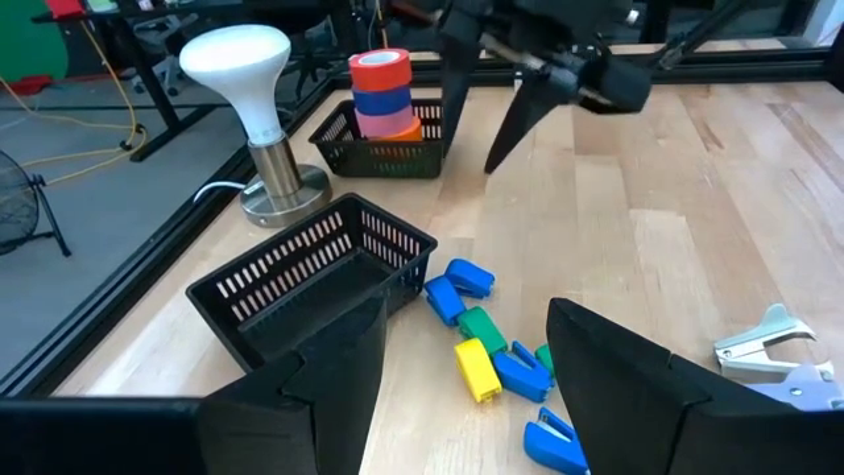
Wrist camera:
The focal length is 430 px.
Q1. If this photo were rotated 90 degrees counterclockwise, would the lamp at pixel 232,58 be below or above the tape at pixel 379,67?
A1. below

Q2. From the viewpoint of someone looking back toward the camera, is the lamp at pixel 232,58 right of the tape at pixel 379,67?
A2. yes

